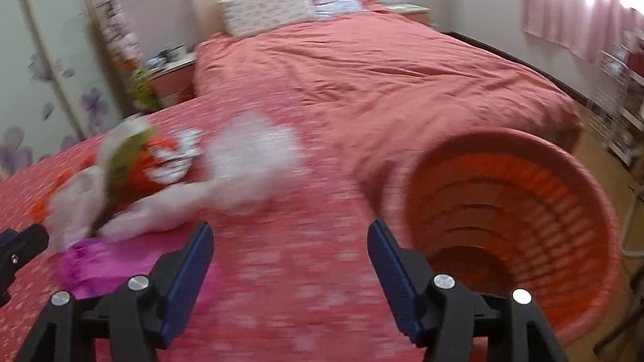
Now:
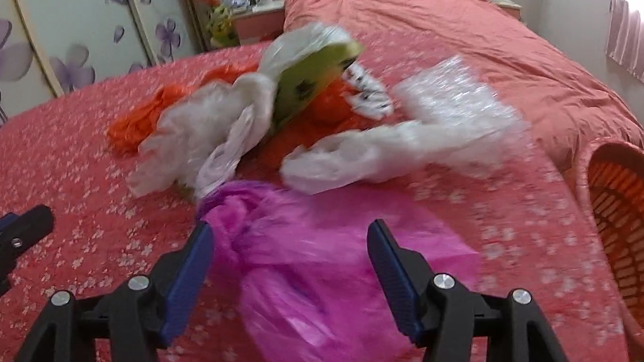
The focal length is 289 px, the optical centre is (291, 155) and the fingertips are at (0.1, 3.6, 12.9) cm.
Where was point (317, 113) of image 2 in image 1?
[134, 185]
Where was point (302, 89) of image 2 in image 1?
[119, 172]
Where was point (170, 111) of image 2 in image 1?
[52, 198]
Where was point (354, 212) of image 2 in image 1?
[148, 253]
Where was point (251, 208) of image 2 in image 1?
[80, 257]
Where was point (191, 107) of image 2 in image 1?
[62, 194]
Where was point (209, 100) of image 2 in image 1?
[72, 187]
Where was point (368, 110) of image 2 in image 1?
[164, 177]
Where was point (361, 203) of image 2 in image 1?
[154, 246]
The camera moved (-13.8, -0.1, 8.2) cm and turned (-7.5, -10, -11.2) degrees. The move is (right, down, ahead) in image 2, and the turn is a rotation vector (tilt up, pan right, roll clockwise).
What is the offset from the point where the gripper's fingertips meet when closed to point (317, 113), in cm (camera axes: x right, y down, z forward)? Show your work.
Same point in image 1: (134, 185)
Lens distortion: too large to triangulate
Depth by eye ≈ 21.9 cm
Right of the camera = (x − centre x) × depth / focal length = (317 − 291) × 21.9 / 289 = 2.0 cm
Down from the camera = (y − centre y) × depth / focal length = (113 − 155) × 21.9 / 289 = -3.2 cm
From the fingertips = (right, down, depth) − fingertips = (2.0, -3.2, 21.9) − (0.1, 3.6, 12.9) = (1.9, -6.8, 9.0) cm
Between the fingers? no
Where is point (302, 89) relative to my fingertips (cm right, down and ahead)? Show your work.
Same point in image 1: (119, 172)
Lens distortion: too large to triangulate
Depth by eye ≈ 21.2 cm
Right of the camera = (x − centre x) × depth / focal length = (302 − 291) × 21.2 / 289 = 0.8 cm
Down from the camera = (y − centre y) × depth / focal length = (89 − 155) × 21.2 / 289 = -4.8 cm
From the fingertips = (right, down, depth) − fingertips = (0.8, -4.8, 21.2) − (0.1, 3.6, 12.9) = (0.7, -8.4, 8.3) cm
Between the fingers? no
